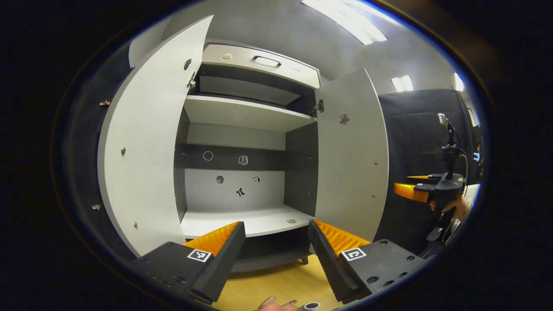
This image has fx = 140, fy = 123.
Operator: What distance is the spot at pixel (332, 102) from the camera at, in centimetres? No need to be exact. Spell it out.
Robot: forty-three centimetres
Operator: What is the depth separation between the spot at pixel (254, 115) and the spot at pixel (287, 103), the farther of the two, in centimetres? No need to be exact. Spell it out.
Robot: twenty-two centimetres
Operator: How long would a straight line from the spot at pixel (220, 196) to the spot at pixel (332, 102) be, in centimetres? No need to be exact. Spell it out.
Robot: sixty-five centimetres
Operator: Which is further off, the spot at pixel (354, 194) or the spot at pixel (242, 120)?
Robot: the spot at pixel (242, 120)
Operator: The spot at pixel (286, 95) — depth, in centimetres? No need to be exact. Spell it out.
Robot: sixty-one centimetres
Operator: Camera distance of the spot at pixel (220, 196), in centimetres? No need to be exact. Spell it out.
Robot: fifty-eight centimetres
